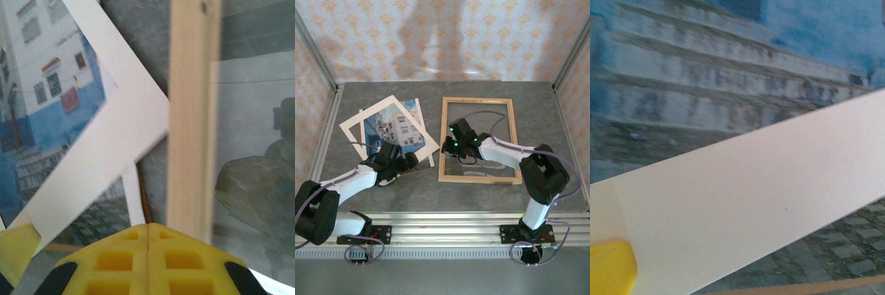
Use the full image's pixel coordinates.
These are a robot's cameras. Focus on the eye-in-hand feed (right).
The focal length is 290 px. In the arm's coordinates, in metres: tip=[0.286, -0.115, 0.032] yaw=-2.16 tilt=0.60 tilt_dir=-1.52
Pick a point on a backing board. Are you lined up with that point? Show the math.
Backing board: at (780, 292)
Where the gripper would land if lowered vertically: (752, 238)
Offset right in the picture ≈ 0.014 m
Offset up in the picture ≈ -0.028 m
Picture right, in the arm's axes = (cos(yaw), sin(yaw)) = (cos(-2.16), sin(-2.16)) = (-0.556, -0.831)
Picture up, in the arm's axes = (-sin(yaw), cos(yaw)) = (0.831, -0.556)
Move = offset right * picture right + offset up * picture up = 0.014 * (-0.556, -0.831) + (-0.028) * (0.831, -0.556) = (-0.031, 0.004) m
Target = tip + move = (0.286, -0.115) + (-0.031, 0.004) = (0.255, -0.111) m
Length of the move = sqrt((-0.031)^2 + 0.004^2) = 0.031 m
Lined up (within 0.02 m)? 0.031 >= 0.02, so no
